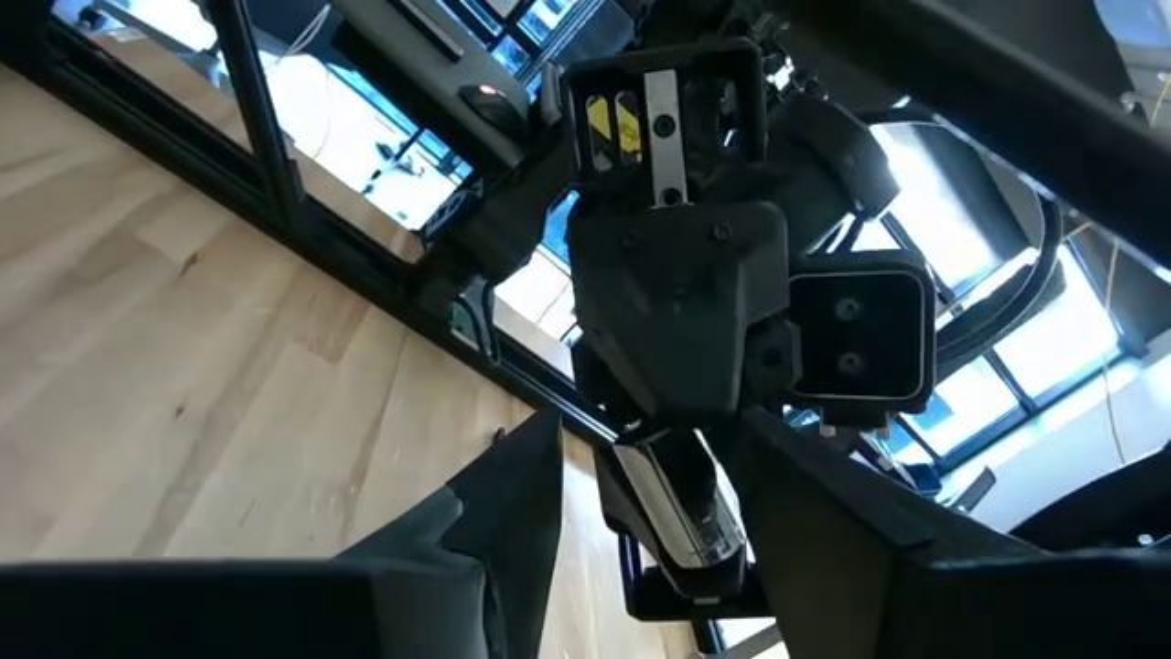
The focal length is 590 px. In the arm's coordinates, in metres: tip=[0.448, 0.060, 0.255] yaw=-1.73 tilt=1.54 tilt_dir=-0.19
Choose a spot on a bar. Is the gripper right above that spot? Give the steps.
Bar: pixel (687, 504)
Spot straight below the gripper: (654, 432)
Gap right in the picture ≈ 0.020 m
Gap up in the picture ≈ 0.004 m
Picture right, in the arm's axes = (cos(yaw), sin(yaw)) = (cos(-1.73), sin(-1.73)) = (-0.159, -0.987)
Picture up, in the arm's axes = (-sin(yaw), cos(yaw)) = (0.987, -0.159)
Move = gap right × picture right + gap up × picture up = 0.020 × (-0.159, -0.987) + 0.004 × (0.987, -0.159) = (0.001, -0.020) m
Goal = tip + move = (0.448, 0.060) + (0.001, -0.020) = (0.449, 0.040) m
Length of the move = √(0.001² + (-0.020)²) = 0.02002 m
Lined up (within 0.02 m)? 0.02002 ≥ 0.02, so no
